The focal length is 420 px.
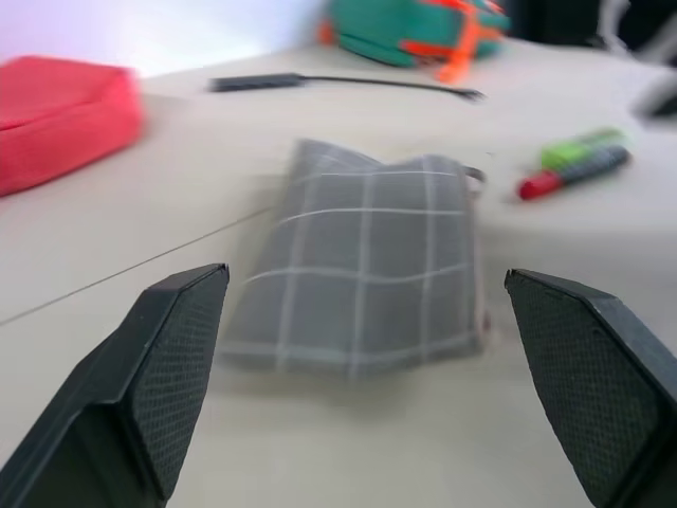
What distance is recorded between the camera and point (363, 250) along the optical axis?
21.1 cm

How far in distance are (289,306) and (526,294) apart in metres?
0.12

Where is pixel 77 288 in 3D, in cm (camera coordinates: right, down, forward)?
(-14.8, 1.9, 23.5)

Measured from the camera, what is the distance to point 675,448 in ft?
0.18

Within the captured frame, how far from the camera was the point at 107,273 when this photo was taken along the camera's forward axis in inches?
9.69

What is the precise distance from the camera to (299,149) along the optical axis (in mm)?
306

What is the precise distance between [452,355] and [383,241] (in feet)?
0.23

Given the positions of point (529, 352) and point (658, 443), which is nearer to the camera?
point (658, 443)

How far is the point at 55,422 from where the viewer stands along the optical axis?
52 millimetres

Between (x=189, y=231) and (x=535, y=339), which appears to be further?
(x=189, y=231)

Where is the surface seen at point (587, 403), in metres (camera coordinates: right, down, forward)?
(0.043, 0.026, 0.071)

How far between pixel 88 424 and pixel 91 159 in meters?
0.36

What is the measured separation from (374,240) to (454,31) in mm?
510

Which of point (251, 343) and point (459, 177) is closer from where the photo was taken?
point (251, 343)

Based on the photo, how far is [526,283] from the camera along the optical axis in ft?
0.30

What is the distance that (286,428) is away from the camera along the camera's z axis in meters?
0.16

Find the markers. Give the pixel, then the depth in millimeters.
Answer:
(578, 165), 322 millimeters

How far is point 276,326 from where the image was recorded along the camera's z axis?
0.18 metres
